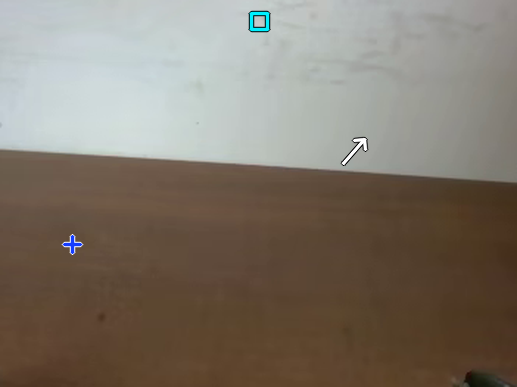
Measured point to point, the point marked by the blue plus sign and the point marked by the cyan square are 12.7 inches apart.
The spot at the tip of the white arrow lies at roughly 24.2 inches from the camera.
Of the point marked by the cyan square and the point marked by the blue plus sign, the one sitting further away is the point marked by the cyan square.
